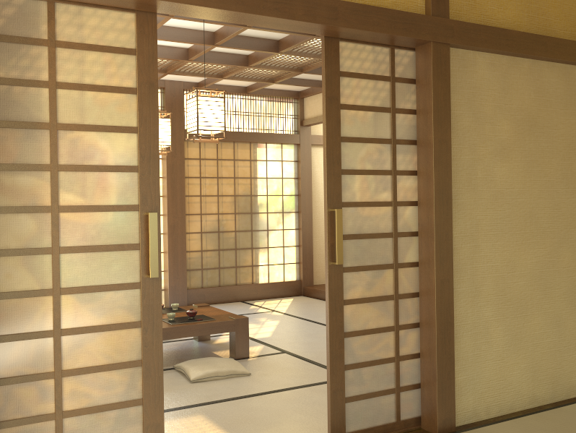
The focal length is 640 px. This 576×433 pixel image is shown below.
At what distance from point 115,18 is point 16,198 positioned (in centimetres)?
93

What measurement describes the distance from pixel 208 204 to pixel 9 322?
20.0ft

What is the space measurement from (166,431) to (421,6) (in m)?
2.86

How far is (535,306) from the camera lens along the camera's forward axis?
412cm

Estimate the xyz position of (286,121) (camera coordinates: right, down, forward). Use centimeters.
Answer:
(-3, -138, 935)

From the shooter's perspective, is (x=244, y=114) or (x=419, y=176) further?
(x=244, y=114)

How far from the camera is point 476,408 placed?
12.7 ft

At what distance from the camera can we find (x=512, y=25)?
13.2 feet

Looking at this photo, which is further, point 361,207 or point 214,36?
point 214,36

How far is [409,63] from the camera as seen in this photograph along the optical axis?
12.4 ft

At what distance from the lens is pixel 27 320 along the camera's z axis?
8.98 ft

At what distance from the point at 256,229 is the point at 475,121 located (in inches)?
219

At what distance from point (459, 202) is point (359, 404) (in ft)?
4.28

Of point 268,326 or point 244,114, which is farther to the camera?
point 244,114

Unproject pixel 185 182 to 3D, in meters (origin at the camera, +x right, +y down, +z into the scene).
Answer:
(-1.38, -0.46, 8.59)

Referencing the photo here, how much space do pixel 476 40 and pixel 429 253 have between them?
128 cm

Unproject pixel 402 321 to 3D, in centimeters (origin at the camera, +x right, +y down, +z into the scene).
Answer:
(67, 61, 375)

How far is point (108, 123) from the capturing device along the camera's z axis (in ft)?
9.53

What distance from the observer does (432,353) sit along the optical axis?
12.1 ft

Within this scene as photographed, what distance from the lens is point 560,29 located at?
424cm

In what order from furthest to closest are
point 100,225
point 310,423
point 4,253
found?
point 310,423, point 100,225, point 4,253

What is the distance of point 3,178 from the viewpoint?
2689 mm

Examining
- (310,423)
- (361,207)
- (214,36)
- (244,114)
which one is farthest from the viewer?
(244,114)
